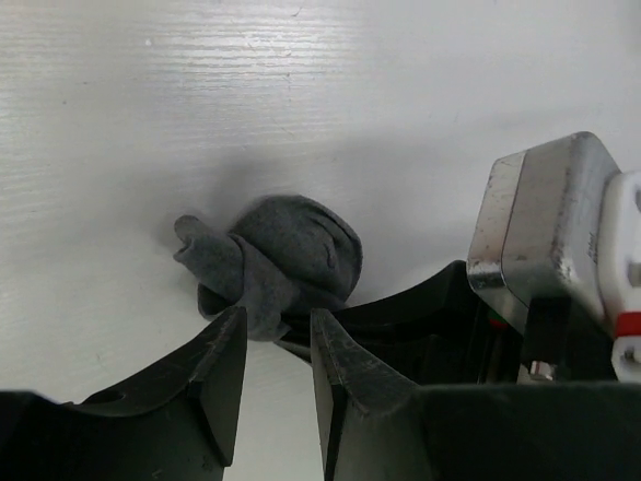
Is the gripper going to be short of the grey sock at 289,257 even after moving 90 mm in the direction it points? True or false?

False.

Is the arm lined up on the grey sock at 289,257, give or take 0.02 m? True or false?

False.

